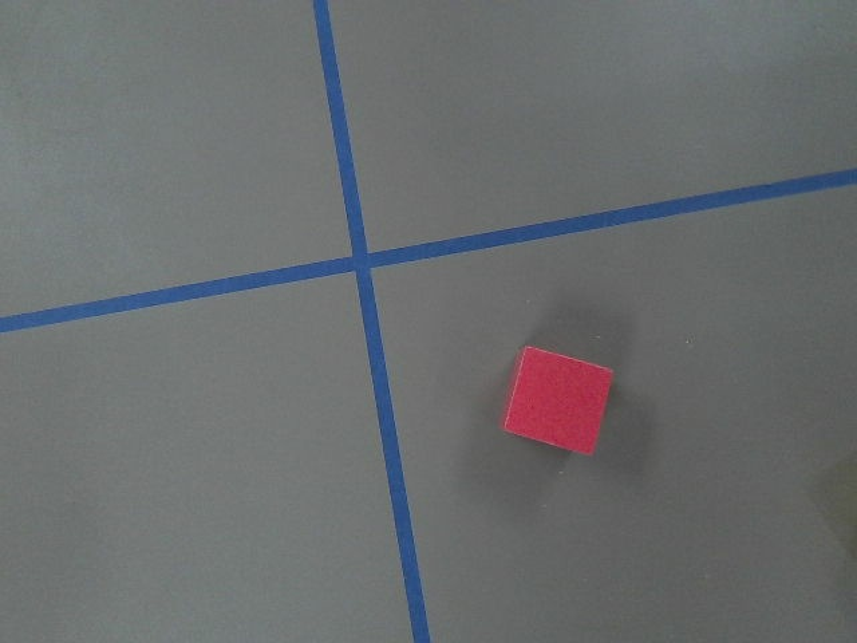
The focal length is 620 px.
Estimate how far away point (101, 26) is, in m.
0.433
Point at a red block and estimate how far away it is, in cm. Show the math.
Position in the image: (557, 394)
Opposite edges: (511, 388), (603, 412)
Size in pixels = √((603 - 511)² + (412 - 388)²) = 95 px
Real size ≈ 5.2 cm
Distance from the camera = focal length × real size / size in pixels = 620 × 5.2 / 95 = 33.9 cm
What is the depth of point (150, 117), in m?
0.425
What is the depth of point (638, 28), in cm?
41.7
